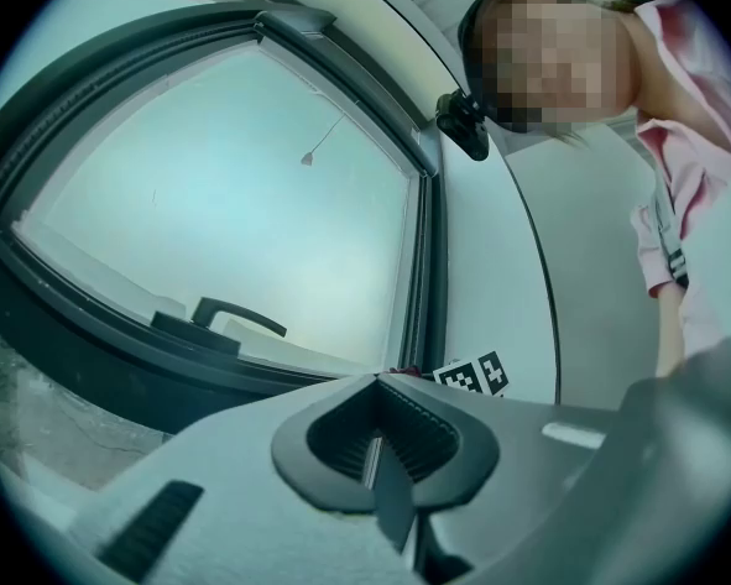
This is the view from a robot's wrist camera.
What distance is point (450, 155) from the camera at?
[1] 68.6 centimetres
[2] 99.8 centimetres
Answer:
1
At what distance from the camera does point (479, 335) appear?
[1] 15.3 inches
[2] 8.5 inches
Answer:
1
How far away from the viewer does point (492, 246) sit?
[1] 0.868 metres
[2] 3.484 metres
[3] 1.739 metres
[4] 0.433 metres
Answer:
4
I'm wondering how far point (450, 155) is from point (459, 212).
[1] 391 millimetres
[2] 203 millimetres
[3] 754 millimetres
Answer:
1
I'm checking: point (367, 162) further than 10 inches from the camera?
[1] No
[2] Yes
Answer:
2
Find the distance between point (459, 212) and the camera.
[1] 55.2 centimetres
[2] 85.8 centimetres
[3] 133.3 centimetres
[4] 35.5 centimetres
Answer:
1
